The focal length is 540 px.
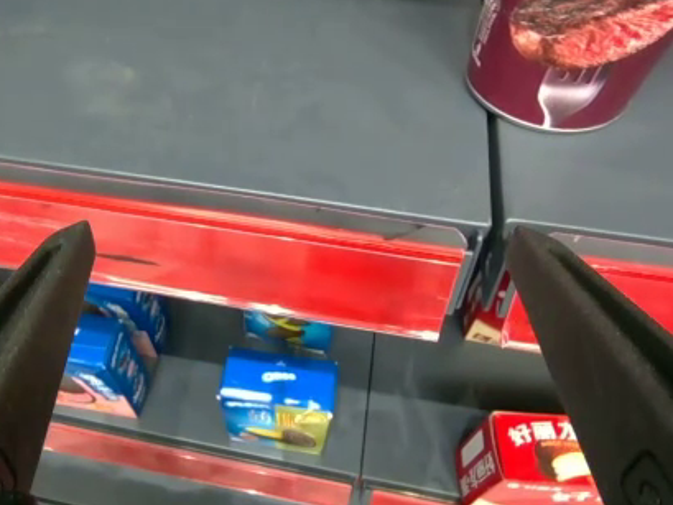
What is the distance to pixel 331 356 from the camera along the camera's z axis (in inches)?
24.08

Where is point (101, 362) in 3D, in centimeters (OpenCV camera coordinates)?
(-21.5, 10.1, 46.5)

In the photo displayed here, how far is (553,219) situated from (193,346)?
0.483 meters

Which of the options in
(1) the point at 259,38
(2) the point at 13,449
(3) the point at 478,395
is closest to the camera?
(2) the point at 13,449

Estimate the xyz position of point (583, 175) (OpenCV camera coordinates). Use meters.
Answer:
(0.093, -0.030, 0.219)

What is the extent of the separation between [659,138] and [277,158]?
153 mm

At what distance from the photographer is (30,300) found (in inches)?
3.40

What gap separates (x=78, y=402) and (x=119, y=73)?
422 mm

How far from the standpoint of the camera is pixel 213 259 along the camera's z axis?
0.694 feet

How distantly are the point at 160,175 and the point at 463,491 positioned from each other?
1.523ft

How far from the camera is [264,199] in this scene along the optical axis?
20.3cm

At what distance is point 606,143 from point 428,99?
2.84 inches

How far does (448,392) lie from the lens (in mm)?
600

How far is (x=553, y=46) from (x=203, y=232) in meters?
0.145

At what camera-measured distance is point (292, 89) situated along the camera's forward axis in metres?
0.239

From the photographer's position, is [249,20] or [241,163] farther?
[249,20]

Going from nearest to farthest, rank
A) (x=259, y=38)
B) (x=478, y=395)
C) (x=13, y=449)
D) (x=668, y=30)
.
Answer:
(x=13, y=449) < (x=668, y=30) < (x=259, y=38) < (x=478, y=395)

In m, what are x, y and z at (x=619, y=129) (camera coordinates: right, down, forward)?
(0.114, -0.050, 0.234)

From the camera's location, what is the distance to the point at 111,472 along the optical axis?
0.657m

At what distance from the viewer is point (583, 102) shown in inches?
8.63

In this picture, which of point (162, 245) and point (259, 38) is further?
point (259, 38)

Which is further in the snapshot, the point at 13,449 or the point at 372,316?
the point at 372,316

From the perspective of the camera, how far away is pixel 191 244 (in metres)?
0.208
